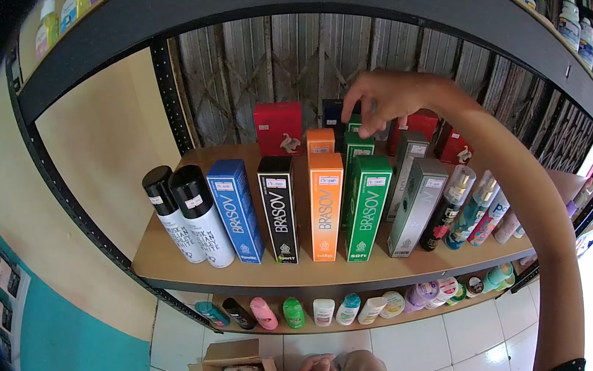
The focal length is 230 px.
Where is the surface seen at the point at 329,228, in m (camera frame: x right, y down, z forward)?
(0.043, 0.056, 0.294)

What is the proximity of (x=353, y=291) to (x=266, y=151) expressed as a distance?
15.91 inches

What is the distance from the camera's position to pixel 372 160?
235 mm

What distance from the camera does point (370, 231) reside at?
295mm

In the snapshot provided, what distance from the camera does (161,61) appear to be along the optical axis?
416 mm

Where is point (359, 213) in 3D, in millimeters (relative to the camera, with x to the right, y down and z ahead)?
(78, 35, 272)

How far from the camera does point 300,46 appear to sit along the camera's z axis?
26.26 inches

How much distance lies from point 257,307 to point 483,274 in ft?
2.573

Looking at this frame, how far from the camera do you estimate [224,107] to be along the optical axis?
0.718 meters

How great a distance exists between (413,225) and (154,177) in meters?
0.353

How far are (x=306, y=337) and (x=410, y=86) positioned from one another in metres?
0.773

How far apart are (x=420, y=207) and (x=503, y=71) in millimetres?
777

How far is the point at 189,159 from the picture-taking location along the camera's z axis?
1.983 ft

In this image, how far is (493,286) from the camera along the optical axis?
53.1cm

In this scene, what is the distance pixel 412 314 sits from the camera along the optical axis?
58.4cm

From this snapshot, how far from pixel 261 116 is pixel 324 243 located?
1.006 feet

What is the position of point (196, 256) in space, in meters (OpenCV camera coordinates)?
(-0.167, 0.112, 0.337)

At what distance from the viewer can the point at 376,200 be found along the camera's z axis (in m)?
0.256
